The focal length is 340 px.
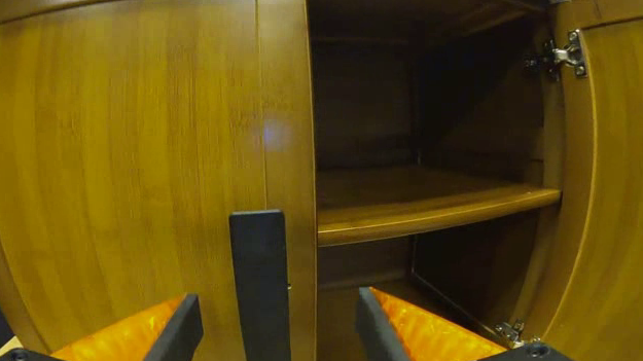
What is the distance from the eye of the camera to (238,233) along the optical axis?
0.183 metres

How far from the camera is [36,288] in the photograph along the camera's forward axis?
0.173m

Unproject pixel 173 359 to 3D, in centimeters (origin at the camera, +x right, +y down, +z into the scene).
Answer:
(-5.3, 8.0, 10.0)

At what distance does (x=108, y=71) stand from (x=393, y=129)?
1.589 feet

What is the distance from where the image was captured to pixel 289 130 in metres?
0.202

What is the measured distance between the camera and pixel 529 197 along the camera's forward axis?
0.274 meters

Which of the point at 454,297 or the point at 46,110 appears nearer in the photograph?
the point at 46,110

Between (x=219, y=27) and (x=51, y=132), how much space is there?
0.454 feet

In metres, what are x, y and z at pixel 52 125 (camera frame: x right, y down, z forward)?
(-0.175, -0.036, 0.160)

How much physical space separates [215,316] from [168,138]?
0.148 m

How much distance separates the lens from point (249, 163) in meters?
0.200

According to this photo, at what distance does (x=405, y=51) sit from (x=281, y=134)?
1.452ft

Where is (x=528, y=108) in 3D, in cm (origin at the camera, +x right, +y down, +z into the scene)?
(23.8, -8.3, 31.3)

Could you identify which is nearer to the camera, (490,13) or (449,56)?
(490,13)

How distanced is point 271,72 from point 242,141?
5.2 cm

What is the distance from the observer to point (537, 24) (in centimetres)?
26.1

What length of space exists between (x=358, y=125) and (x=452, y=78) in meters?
0.184

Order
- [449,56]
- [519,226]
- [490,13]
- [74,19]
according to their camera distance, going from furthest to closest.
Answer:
[449,56]
[519,226]
[490,13]
[74,19]

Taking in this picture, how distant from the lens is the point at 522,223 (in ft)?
1.139

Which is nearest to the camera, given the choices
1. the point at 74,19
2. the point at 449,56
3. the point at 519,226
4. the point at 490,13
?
the point at 74,19

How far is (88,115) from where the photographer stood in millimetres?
167

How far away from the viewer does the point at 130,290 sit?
195 millimetres

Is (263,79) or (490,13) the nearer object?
(263,79)
